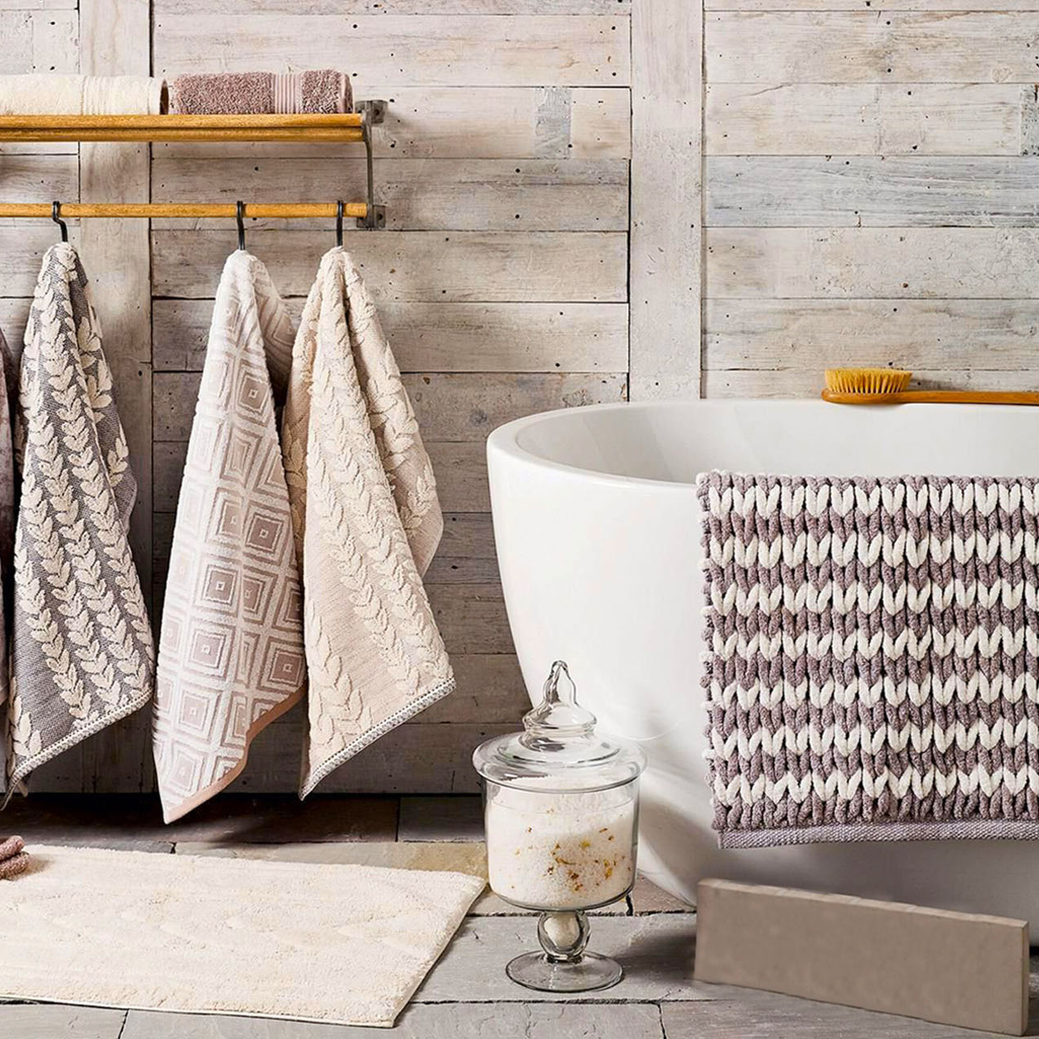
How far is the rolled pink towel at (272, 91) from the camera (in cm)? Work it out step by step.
Endpoints: (168, 93), (351, 91)
Physical size ≈ 24.8 cm
Apparent size = √((351 - 168)² + (93 - 91)²) = 183 px
Focal length ≈ 1390 px
Distance from the camera = focal length × physical size / apparent size = 1390 × 24.8 / 183 = 188.4 cm
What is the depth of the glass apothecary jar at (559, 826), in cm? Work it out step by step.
Endpoints: (554, 662), (596, 991)
Physical size ≈ 34.8 cm
Apparent size = √((596 - 554)² + (991 - 662)²) = 332 px
Distance from the camera = focal length × physical size / apparent size = 1390 × 34.8 / 332 = 145.7 cm
